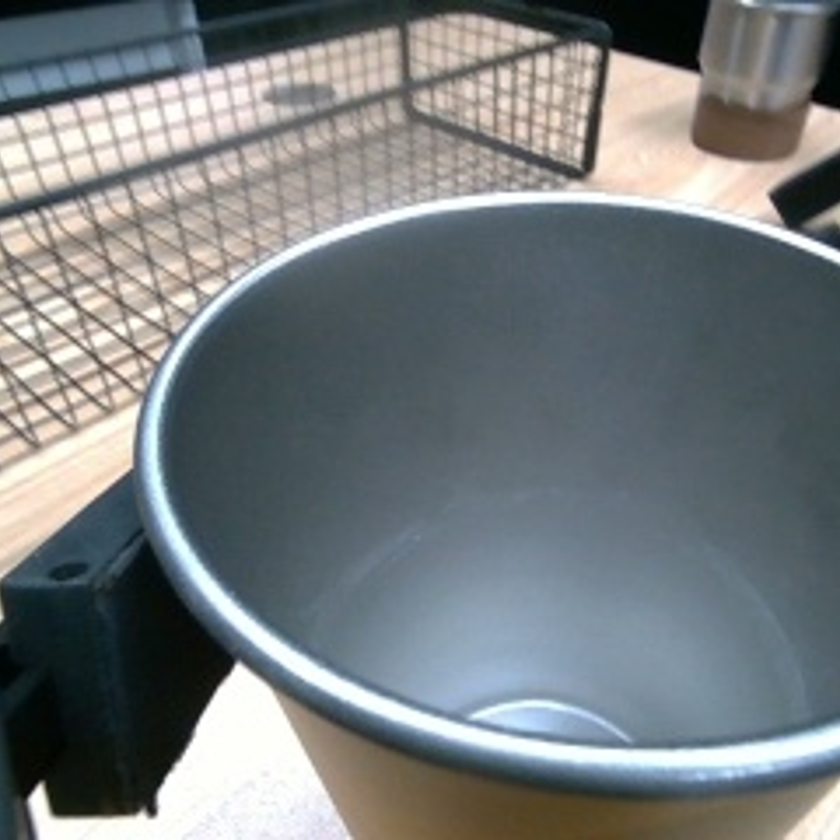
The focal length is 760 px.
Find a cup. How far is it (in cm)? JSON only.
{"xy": [764, 36], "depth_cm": 40.8}
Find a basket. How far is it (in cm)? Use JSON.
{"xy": [40, 201], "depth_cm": 20.6}
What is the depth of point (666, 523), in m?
0.121
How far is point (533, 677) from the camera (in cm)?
15.5
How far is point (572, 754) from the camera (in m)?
0.044
